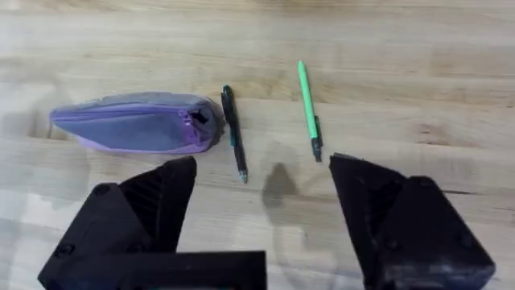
What depth does the camera see pixel (24,250) at? Tell me briefly.
It's roughly 18.4in from the lens.
Which has the larger depth value, the bag at (138,121) or the dark pen at (234,145)? Tell me briefly.
The dark pen, I'd say.
Find the distance between the green pen at (308,109) and the camera. Tell me briefly.
Approximately 16.0in.
Estimate the real-world distance between the bag at (138,121) and pixel (170,149). Tell me briefly.
Roughly 2.6in.
